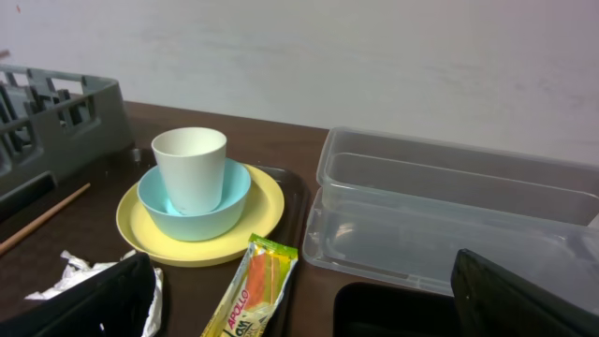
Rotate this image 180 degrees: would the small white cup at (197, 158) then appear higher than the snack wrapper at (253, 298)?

no

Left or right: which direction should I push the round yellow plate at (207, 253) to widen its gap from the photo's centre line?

left

